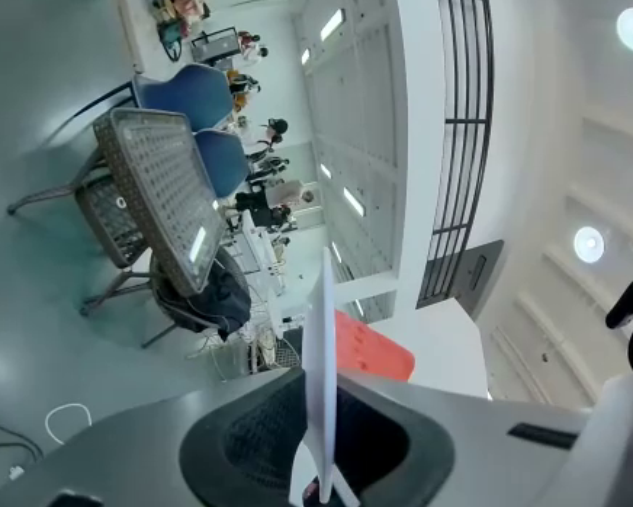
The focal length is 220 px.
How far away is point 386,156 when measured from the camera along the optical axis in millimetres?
3061

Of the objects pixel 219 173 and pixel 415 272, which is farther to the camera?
pixel 415 272

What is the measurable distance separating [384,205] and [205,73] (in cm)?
319.2

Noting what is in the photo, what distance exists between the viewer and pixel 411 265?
3.065m

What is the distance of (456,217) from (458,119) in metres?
1.377

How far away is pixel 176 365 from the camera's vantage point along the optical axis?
1.205m

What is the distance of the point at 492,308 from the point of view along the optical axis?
4.467 meters

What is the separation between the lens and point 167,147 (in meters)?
0.672

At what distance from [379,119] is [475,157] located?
1420 millimetres

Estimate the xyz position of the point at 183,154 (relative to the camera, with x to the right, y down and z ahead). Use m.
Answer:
(-0.560, -0.426, 0.800)

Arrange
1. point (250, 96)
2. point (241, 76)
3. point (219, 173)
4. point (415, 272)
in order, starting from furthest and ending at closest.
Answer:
1. point (250, 96)
2. point (241, 76)
3. point (415, 272)
4. point (219, 173)

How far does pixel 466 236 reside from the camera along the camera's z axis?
3166 mm

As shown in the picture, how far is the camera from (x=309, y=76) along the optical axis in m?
5.159

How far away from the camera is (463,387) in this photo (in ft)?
8.811

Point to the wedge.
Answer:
(369, 345)

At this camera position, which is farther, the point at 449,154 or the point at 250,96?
the point at 250,96

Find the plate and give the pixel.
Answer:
[325, 356]

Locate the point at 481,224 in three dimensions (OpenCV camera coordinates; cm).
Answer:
(279.5, -50.5, 325.9)

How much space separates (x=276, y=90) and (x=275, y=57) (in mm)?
983
